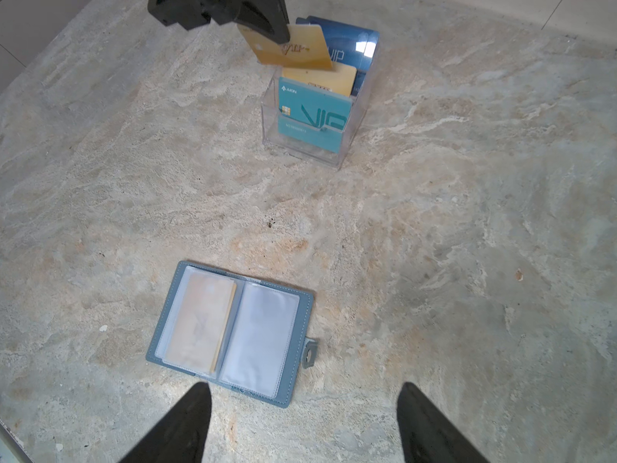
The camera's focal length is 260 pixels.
The actual distance between the open card holder @ (230, 324) and the surface at (186, 445) is close to 19.7 centimetres.
Measured from the camera, the surface at (172, 387) is 25.5 centimetres away.
For the surface at (186, 445) versus the open card holder @ (230, 324), closer to the camera is the surface at (186, 445).
In camera coordinates, the surface at (306, 141) has a depth of 33.1 centimetres.
